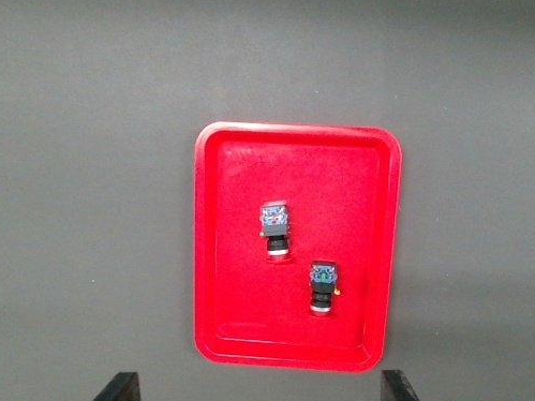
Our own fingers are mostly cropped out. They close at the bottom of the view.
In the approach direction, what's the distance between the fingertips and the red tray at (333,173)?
40.6 cm forward.
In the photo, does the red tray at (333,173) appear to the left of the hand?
no
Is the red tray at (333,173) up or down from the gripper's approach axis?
Up.
